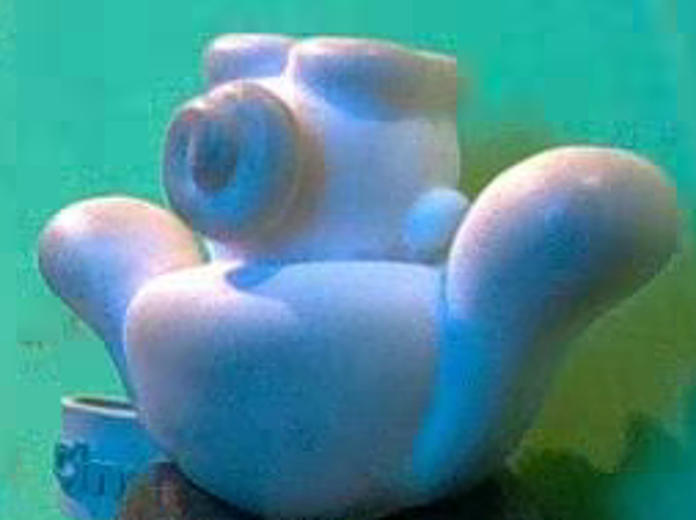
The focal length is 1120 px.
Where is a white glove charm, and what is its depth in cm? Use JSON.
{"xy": [320, 334], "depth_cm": 8.3}
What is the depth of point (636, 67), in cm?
8.9
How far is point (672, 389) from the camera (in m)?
0.088
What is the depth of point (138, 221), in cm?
9.8
